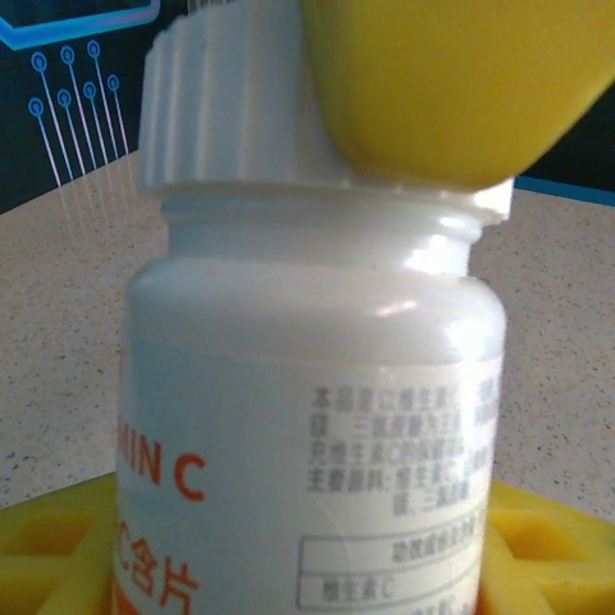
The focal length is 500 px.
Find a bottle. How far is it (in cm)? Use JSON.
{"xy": [314, 338], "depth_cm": 4.3}
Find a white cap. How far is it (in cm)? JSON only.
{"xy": [232, 122], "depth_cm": 4.5}
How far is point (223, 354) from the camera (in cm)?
4.3
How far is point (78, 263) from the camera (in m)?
0.427
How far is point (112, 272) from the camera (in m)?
0.416
